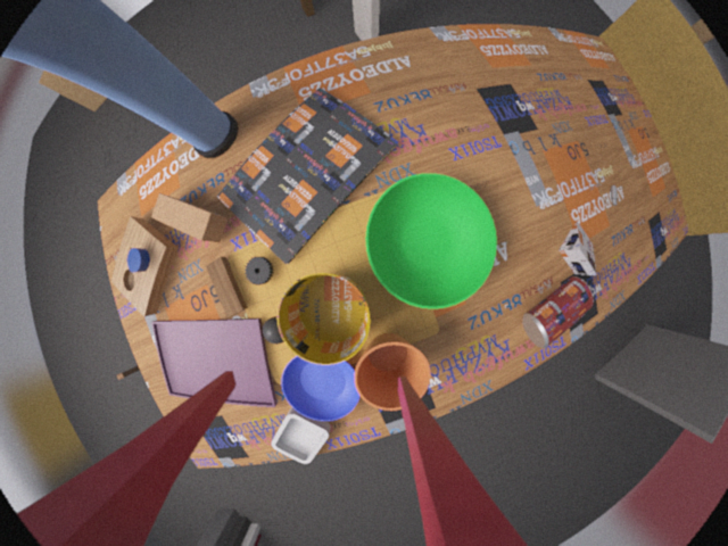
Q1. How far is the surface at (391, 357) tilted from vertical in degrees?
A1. 90

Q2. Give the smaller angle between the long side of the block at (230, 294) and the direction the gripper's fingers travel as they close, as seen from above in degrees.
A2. 65

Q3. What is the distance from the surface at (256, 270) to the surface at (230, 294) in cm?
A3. 5.7

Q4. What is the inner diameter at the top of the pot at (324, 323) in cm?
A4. 10.7

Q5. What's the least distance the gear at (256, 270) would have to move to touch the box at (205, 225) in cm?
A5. 6.8

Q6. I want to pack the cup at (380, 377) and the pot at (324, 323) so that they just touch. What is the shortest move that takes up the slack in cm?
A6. 0.7

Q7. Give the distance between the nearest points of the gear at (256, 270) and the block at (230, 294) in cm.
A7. 2.7

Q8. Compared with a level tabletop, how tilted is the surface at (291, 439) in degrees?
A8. 1

